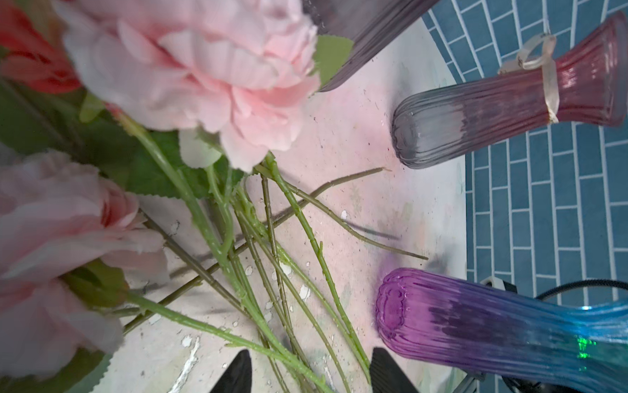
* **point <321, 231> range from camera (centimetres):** 24.2
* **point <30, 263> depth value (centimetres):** 6.8
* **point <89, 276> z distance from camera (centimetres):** 8.8
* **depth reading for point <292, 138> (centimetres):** 8.8
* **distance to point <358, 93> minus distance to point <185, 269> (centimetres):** 16.8
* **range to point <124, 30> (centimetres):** 5.5
